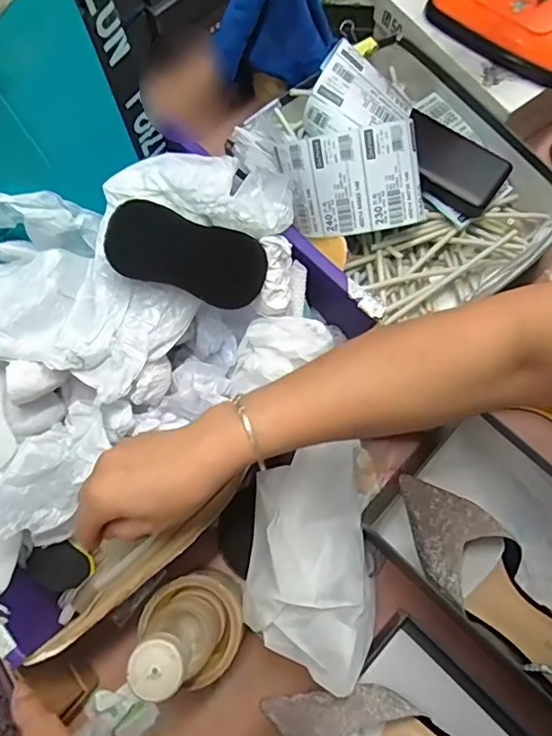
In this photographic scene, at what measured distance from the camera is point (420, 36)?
1.948 feet

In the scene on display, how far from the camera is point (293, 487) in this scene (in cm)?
49.4

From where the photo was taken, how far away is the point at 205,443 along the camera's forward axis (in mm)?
358

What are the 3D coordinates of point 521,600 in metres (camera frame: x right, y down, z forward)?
(0.215, 0.202, 0.476)

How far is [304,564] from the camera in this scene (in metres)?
0.47

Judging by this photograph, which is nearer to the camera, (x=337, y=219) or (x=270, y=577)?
(x=270, y=577)

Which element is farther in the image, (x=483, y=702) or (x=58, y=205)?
(x=483, y=702)

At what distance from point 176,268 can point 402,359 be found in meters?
0.19

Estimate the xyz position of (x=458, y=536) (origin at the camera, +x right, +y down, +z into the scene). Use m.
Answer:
(0.151, 0.137, 0.446)

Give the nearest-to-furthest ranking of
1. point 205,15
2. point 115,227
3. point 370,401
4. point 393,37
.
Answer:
point 370,401 → point 115,227 → point 393,37 → point 205,15

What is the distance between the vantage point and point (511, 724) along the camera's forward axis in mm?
511

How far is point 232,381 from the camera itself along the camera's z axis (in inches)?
19.45

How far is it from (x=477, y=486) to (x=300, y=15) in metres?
0.53

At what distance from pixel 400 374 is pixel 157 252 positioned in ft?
0.70

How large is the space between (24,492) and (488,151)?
570 millimetres

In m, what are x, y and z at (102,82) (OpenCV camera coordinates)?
(-0.137, -0.227, 0.416)

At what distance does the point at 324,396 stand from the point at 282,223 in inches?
6.60

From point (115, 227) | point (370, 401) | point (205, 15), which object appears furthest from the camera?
point (205, 15)

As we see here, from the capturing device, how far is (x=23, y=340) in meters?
0.43

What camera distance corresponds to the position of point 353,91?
524 mm

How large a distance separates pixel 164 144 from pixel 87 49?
139mm

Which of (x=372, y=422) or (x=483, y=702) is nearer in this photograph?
(x=372, y=422)

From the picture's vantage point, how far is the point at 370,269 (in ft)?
1.99
